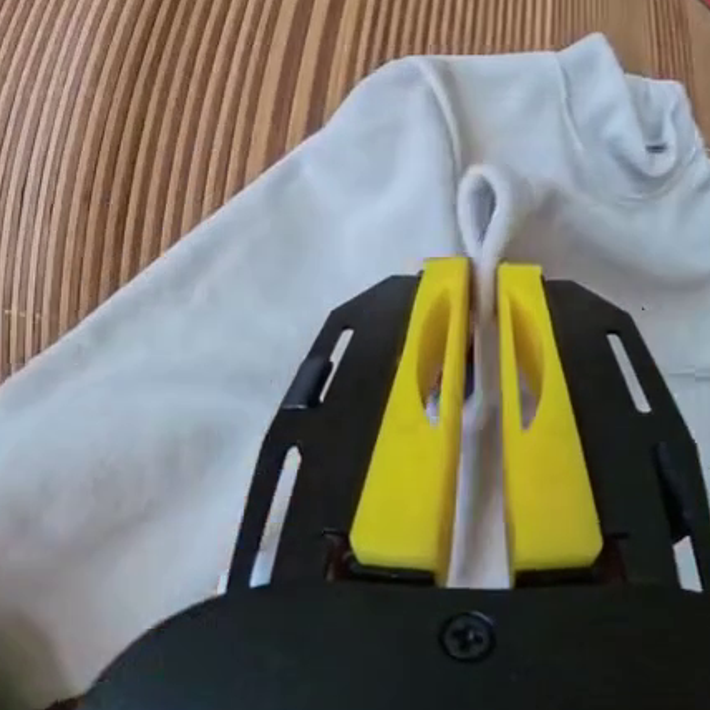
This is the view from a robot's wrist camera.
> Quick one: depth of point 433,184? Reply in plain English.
Point 433,184 is at a depth of 20.6 cm.
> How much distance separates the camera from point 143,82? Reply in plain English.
Looking through the camera, point 143,82 is about 18.1 cm away.
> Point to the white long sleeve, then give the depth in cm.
184,390, 19.3 cm
